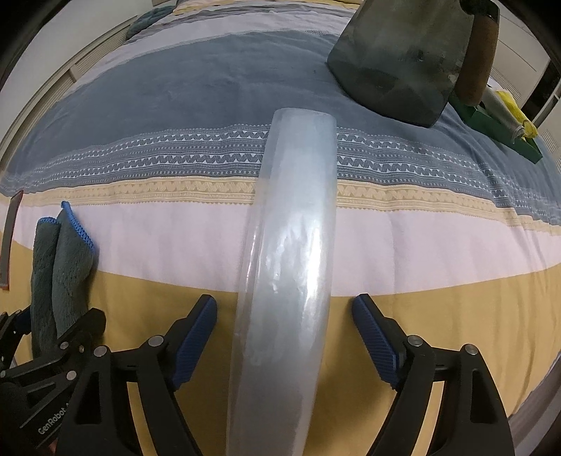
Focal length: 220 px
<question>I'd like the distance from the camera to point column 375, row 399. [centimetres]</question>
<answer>11.8</answer>
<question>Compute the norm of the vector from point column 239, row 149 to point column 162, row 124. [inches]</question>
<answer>4.6</answer>
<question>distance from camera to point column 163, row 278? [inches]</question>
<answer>5.8</answer>
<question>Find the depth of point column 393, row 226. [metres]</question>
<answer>0.170</answer>
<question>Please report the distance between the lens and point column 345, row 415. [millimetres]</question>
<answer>114</answer>
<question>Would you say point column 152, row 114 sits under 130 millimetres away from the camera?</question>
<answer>no</answer>
